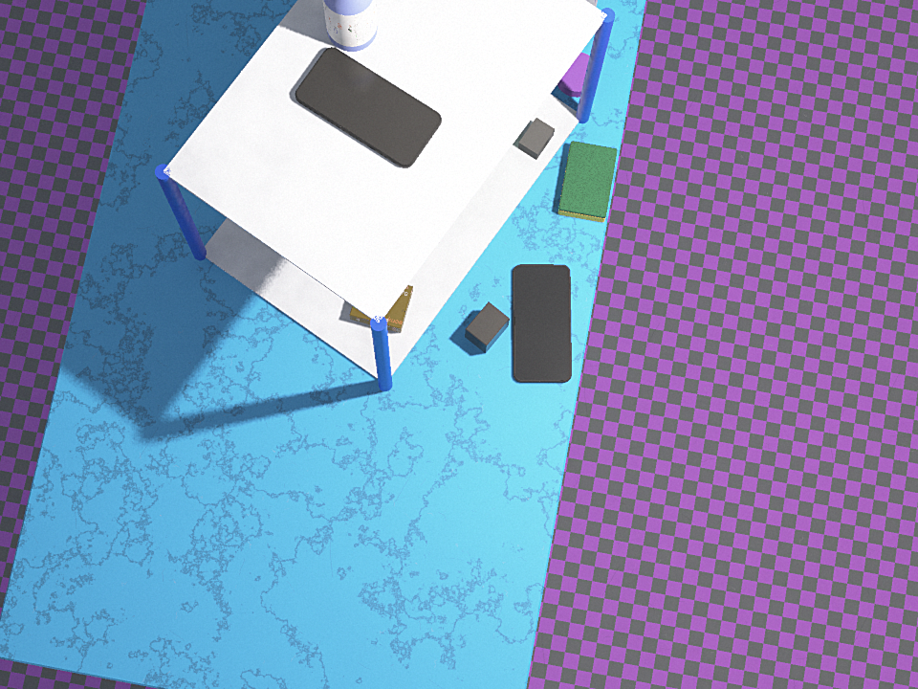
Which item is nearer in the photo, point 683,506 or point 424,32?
point 424,32

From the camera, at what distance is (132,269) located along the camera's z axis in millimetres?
2224

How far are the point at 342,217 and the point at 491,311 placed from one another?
1.067 feet

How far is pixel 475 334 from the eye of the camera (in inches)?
85.35

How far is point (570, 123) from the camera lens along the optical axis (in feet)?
7.44

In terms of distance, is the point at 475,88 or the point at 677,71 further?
the point at 677,71

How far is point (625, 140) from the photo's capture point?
9.967ft

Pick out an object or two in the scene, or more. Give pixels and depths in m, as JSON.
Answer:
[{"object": "phone", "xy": [541, 323], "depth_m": 2.209}]

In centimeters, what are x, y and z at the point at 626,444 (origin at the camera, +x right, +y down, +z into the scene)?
(26.8, 16.0, 292.7)

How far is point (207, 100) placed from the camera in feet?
7.45

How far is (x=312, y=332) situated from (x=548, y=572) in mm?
832

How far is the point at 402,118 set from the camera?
1922mm

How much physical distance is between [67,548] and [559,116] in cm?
79.3

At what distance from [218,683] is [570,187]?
0.72 meters

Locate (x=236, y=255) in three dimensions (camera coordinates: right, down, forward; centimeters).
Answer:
(-27.0, -10.7, 222.4)

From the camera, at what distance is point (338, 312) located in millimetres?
2210

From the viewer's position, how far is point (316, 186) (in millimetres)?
1913

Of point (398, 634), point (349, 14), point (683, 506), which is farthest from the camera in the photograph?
point (683, 506)
